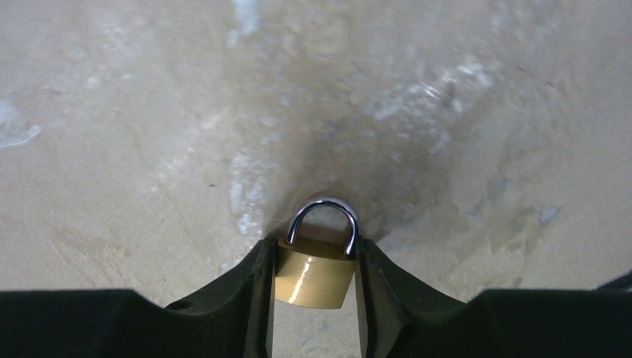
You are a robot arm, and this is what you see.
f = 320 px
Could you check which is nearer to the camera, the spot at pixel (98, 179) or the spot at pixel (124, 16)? The spot at pixel (124, 16) is closer to the camera.
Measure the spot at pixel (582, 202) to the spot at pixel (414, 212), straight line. I get 73 mm.
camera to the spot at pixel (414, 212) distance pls It's 144 mm away.
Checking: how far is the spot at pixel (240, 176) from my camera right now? 136 mm from the camera.
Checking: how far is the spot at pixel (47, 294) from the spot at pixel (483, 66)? approx 129 mm
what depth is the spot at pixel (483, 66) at The depth is 114 mm.
